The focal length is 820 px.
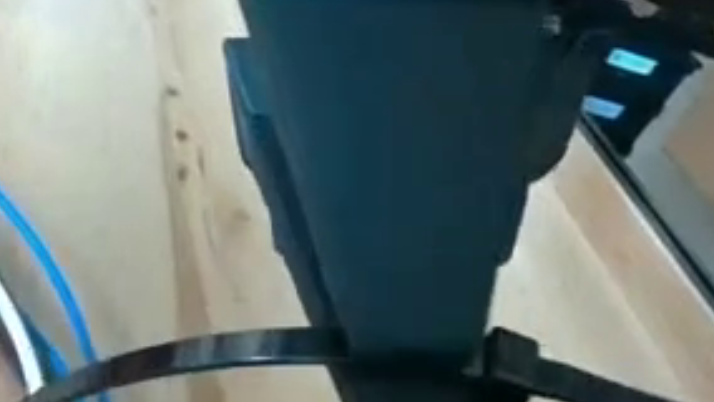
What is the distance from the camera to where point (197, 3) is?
36.4cm

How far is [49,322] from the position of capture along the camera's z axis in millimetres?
198

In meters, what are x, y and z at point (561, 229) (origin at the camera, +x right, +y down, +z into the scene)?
(0.086, 0.013, 0.344)

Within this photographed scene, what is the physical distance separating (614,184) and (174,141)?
0.745ft

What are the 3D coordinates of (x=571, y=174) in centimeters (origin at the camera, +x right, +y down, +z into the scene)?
(10.2, -1.2, 39.1)

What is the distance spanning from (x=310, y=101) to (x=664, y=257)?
324 mm

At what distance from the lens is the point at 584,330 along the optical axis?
29.4 centimetres

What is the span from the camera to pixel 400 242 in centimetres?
8.3

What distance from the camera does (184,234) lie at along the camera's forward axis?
24.4 cm

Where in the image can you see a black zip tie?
[152, 368]

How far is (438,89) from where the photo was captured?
78mm

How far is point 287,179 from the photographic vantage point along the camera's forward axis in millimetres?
85

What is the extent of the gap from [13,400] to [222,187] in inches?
4.30

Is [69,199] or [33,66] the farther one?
[33,66]

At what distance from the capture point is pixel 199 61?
326mm

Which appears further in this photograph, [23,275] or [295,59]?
[23,275]

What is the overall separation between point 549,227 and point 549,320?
0.207 ft

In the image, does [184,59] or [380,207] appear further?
[184,59]
